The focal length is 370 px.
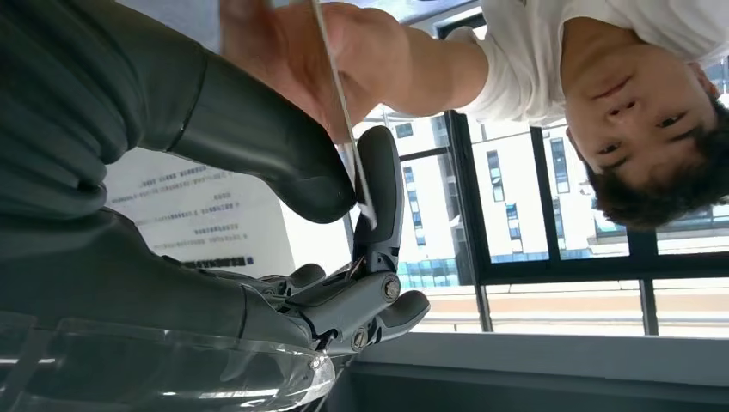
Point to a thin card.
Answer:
(344, 112)

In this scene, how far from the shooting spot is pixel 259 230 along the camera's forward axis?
3362 mm

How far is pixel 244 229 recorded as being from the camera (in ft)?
11.266
